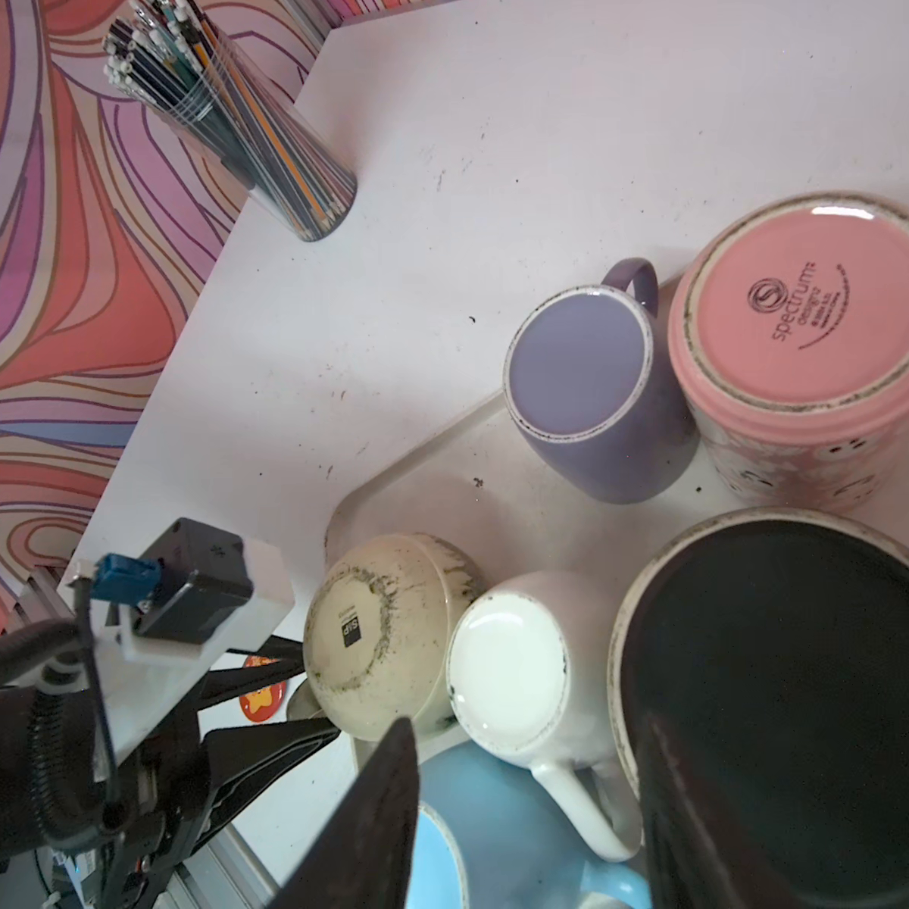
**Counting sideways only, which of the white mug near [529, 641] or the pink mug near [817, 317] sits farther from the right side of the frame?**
the white mug

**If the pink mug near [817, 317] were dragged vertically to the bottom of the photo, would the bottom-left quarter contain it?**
no

